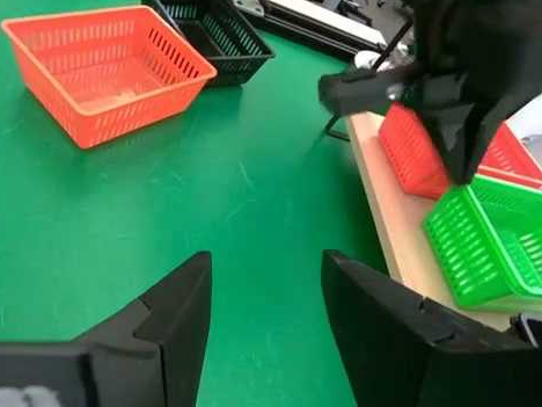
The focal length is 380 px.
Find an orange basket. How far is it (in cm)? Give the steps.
Location: (116, 74)
Edge pixels: (31, 90), (176, 33)
Size in pixels = sqrt((176 - 31)^2 + (90 - 33)^2) = 156 px
True size ≈ 14.6 cm
Distance = focal length * true size / size in pixels = 380 * 14.6 / 156 = 35.6 cm
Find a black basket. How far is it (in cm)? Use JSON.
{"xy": [198, 12], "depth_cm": 49.5}
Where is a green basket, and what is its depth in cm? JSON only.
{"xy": [533, 274], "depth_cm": 35.7}
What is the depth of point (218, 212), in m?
0.332
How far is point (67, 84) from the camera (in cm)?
35.3
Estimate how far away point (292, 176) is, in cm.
39.8
